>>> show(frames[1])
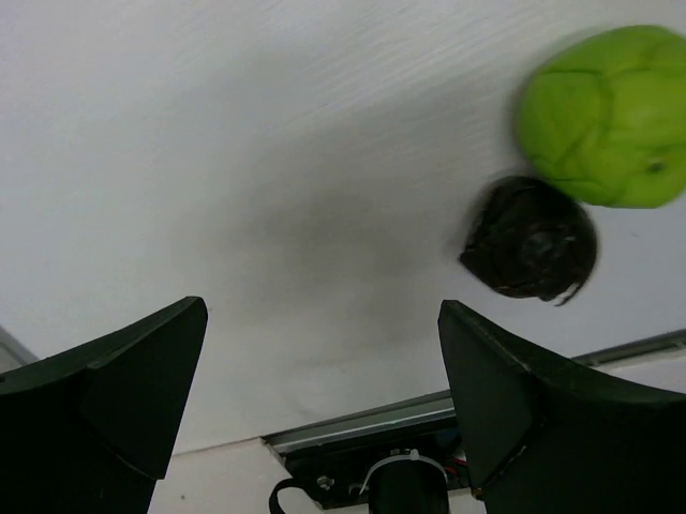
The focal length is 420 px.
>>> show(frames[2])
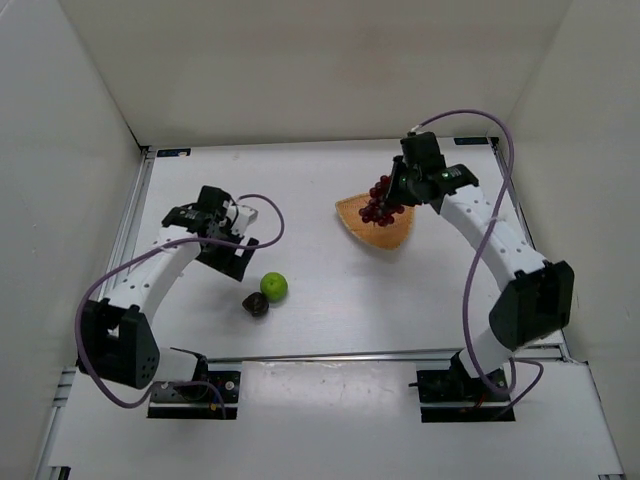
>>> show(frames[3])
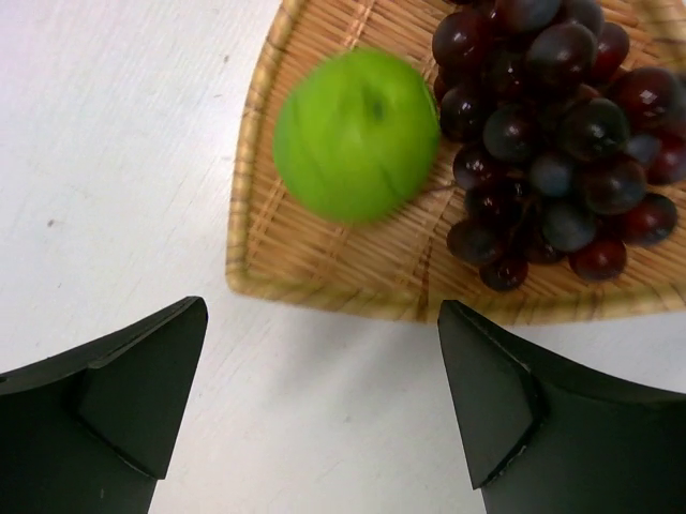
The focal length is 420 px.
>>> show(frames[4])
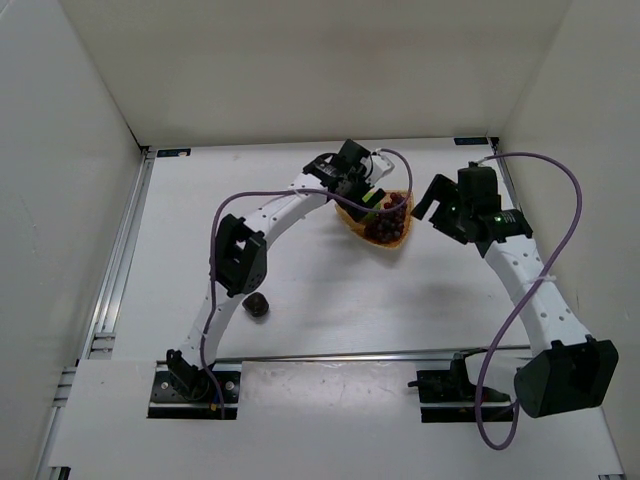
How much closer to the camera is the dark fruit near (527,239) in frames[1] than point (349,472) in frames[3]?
80 mm.
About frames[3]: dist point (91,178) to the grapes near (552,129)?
240 mm.
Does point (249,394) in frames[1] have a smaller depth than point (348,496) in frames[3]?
No.
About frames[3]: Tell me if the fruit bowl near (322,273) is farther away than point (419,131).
Yes.
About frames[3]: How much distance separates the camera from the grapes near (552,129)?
142 mm.
